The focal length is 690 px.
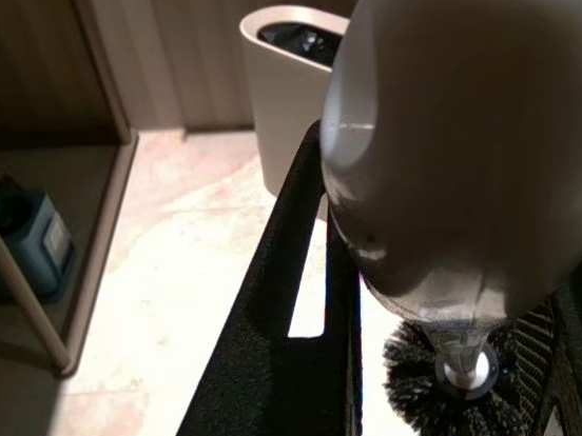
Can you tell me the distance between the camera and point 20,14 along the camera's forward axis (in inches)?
42.18

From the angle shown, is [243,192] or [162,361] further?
[243,192]

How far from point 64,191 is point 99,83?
0.617ft

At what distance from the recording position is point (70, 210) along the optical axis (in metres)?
1.153

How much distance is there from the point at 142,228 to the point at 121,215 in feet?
0.158

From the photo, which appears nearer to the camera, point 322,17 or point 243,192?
point 322,17

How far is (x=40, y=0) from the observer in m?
1.053

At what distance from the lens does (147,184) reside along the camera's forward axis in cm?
118.4

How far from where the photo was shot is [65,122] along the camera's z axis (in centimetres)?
124.4

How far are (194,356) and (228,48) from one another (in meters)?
0.496

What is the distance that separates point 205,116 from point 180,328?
0.425 meters

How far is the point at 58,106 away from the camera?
3.998 feet

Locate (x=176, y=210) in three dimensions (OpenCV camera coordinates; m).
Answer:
(-0.182, -0.015, 1.141)

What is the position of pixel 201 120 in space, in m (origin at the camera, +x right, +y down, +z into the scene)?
(-0.158, -0.179, 1.255)

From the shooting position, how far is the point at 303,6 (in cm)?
105.8

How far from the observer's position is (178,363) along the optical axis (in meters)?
0.954
